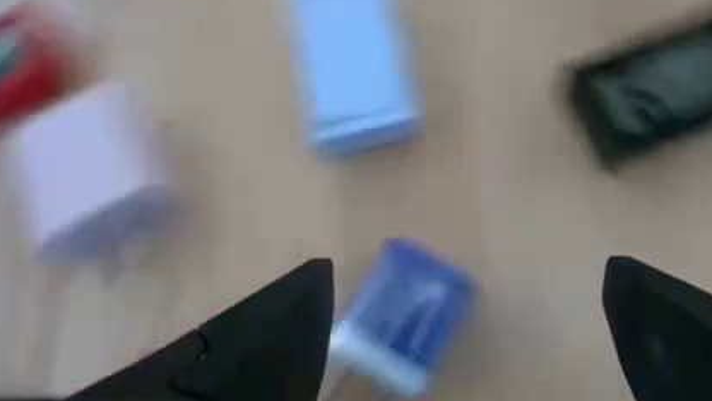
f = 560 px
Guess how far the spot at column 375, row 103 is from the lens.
7 inches.

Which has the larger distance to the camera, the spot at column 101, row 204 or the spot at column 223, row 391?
The spot at column 101, row 204.

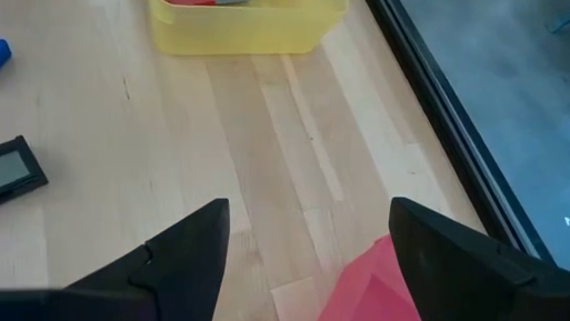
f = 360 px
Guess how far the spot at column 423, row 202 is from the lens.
14 inches.

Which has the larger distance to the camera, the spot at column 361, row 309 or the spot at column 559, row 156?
The spot at column 559, row 156.

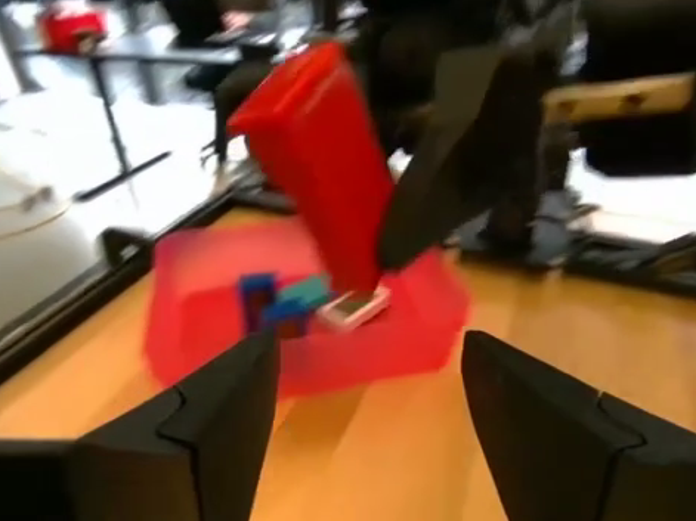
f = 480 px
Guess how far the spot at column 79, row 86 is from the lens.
160 inches.

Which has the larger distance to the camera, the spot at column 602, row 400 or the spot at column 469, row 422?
The spot at column 469, row 422.

